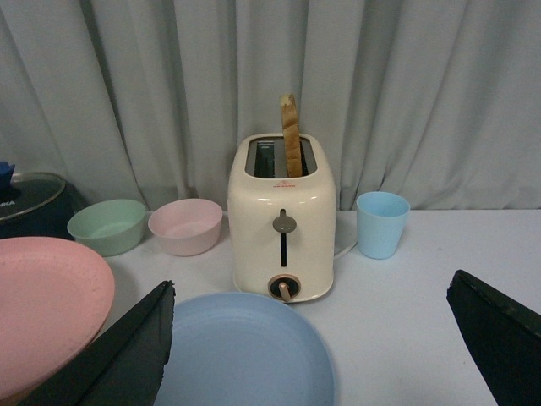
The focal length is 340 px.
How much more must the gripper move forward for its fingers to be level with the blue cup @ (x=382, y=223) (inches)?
About 12.4 in.
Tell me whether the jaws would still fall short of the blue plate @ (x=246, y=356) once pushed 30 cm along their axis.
no
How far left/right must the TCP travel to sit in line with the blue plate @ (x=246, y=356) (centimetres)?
My estimate is 3.5 cm to the left.
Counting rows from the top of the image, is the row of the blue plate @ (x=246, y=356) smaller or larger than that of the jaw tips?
The row number is larger for the blue plate @ (x=246, y=356).
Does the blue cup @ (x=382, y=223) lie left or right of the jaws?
Right, that's it.
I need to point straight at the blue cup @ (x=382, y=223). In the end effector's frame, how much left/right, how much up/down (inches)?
Move the gripper 5.7 in to the right and 7.2 in down.
